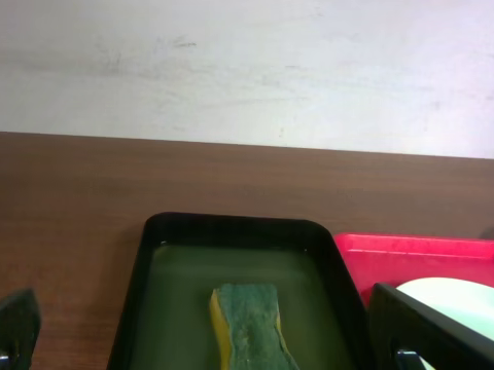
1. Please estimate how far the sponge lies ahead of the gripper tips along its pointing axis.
4.7 inches
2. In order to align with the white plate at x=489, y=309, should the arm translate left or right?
Right
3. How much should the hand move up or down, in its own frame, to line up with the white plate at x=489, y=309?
Down 6.5 inches
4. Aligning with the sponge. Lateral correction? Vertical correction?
Right 1.2 inches, then down 5.2 inches
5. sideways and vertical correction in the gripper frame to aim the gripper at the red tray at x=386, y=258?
Right 7.9 inches, then down 6.4 inches
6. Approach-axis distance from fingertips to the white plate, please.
6.0 inches
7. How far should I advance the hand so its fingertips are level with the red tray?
8.9 inches
